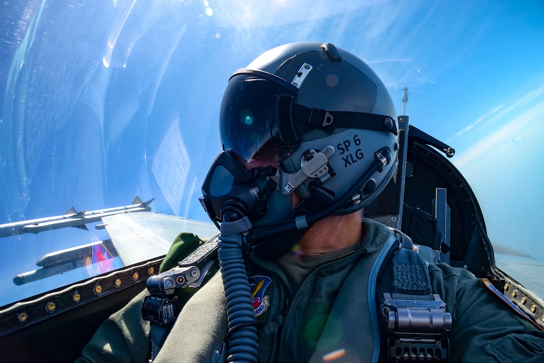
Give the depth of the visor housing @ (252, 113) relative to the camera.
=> 638 mm
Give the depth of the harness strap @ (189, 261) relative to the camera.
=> 698 mm
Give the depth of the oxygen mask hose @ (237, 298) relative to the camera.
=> 564 mm
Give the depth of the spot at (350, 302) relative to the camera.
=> 546 mm
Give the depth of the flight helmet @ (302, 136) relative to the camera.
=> 636 mm
